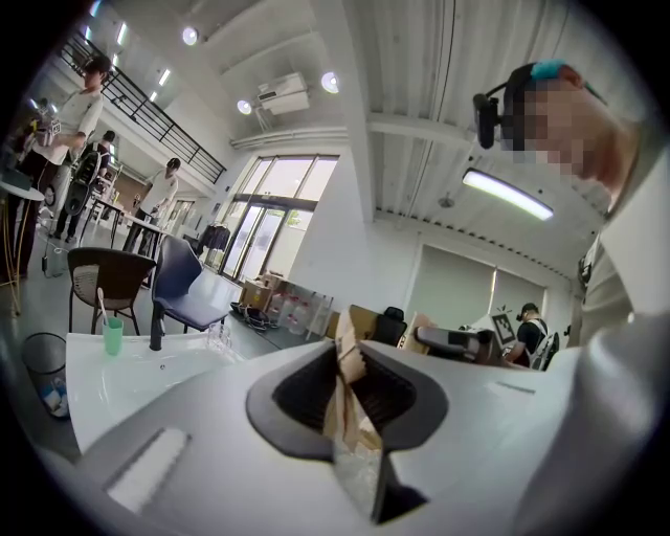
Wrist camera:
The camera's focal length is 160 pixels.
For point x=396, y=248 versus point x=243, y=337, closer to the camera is point x=243, y=337.
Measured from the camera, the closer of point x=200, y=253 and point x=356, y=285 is point x=356, y=285.
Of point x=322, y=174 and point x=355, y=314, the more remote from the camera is point x=322, y=174.
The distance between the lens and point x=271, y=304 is 8 ft.
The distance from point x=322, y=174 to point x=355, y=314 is 12 ft.
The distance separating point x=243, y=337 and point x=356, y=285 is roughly 7 ft.
